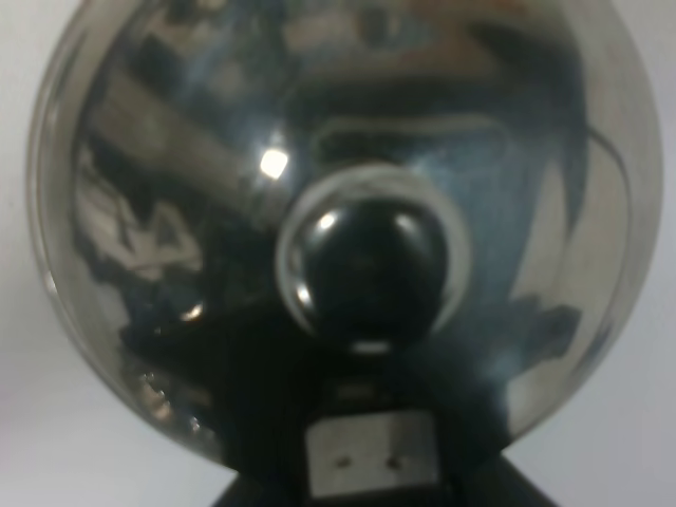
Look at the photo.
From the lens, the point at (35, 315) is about 0.21 meters away.
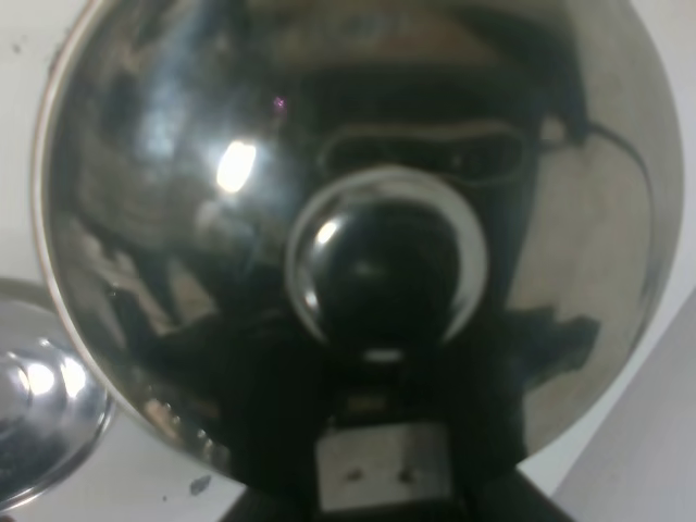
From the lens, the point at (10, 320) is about 0.20 meters away.
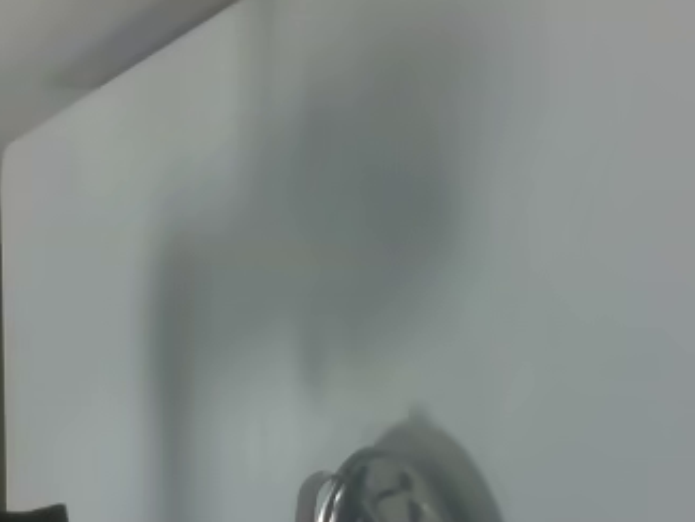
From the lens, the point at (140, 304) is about 0.57 meters away.
